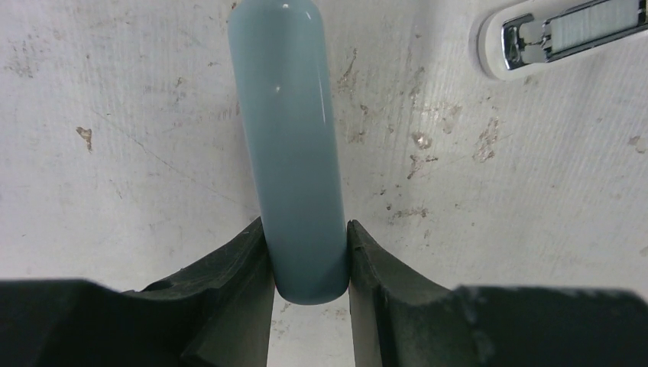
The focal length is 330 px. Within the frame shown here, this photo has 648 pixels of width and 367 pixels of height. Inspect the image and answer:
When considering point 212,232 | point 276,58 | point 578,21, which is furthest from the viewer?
point 212,232

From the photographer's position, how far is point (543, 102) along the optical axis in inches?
6.13

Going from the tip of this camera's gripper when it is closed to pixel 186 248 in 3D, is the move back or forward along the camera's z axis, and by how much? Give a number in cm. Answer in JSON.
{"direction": "forward", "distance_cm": 3.0}

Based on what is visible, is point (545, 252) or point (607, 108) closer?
point (607, 108)

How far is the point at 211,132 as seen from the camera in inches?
6.18

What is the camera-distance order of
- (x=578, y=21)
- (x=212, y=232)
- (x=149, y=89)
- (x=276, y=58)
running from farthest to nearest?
(x=212, y=232), (x=149, y=89), (x=578, y=21), (x=276, y=58)

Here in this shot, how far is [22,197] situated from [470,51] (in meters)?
0.229

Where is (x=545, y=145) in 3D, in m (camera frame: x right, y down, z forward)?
(0.111, -0.021, 0.163)

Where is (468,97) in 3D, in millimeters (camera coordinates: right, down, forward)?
(69, -42, 154)

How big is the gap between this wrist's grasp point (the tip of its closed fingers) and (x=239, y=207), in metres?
0.044

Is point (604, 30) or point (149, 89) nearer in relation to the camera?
point (604, 30)

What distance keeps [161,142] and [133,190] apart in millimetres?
31

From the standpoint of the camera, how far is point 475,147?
0.534 feet

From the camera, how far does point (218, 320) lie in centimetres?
6.9

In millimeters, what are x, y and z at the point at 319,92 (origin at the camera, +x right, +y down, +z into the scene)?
(-1, -27, 96)

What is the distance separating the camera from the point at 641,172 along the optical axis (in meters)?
0.170

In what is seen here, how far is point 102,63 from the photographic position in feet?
0.474

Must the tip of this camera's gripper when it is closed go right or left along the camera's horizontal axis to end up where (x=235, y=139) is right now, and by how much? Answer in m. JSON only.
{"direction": "left", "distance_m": 0.036}

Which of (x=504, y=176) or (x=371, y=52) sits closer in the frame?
(x=371, y=52)

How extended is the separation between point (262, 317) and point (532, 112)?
0.152 metres

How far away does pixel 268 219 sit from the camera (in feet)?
0.353

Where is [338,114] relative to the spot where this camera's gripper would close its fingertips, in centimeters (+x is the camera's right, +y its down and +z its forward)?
(1.3, -5.1, 0.6)

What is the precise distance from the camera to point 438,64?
14.9 centimetres

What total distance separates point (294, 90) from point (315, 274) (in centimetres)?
6.2

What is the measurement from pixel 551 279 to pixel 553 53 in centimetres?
13.3

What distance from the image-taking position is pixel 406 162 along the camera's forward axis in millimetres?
165

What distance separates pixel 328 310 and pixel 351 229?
0.089 meters
